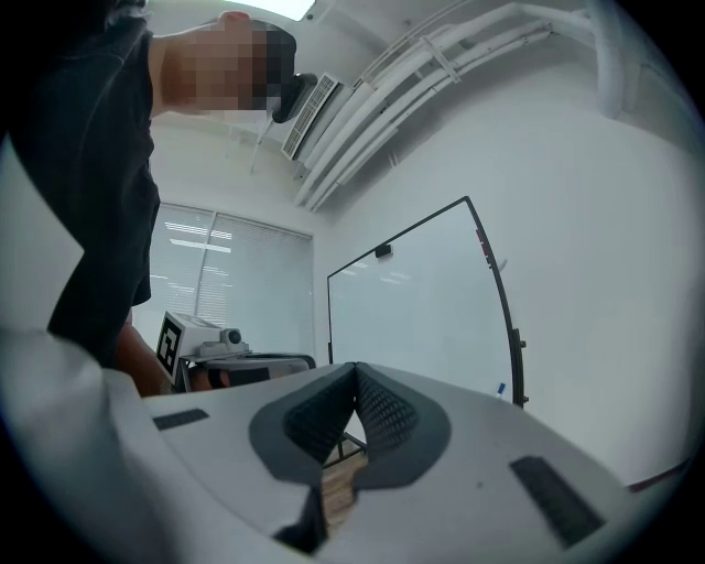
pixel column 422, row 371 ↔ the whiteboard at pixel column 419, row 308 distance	29.6 centimeters
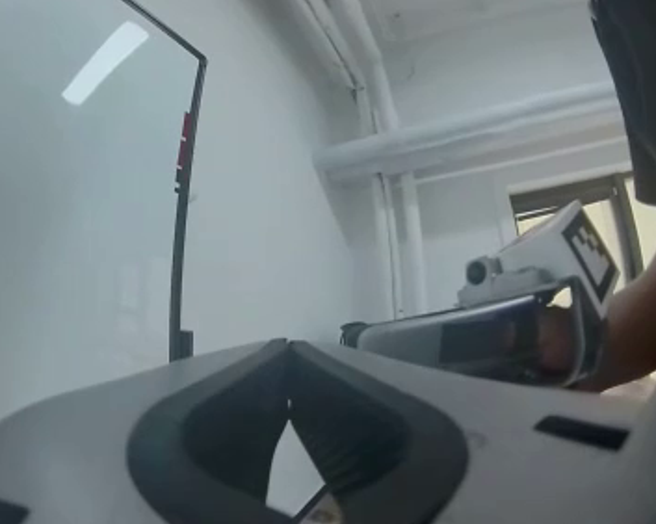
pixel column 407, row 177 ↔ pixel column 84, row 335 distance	186.5 centimeters
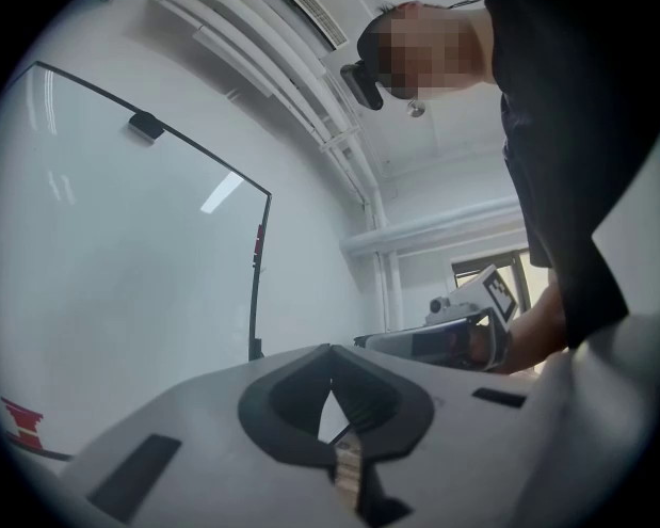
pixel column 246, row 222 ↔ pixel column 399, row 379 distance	60.5 centimeters
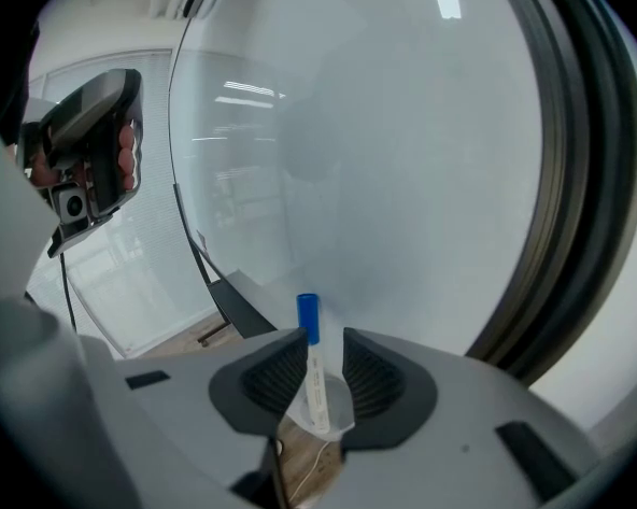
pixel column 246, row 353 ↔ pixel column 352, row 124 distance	12.5 centimeters
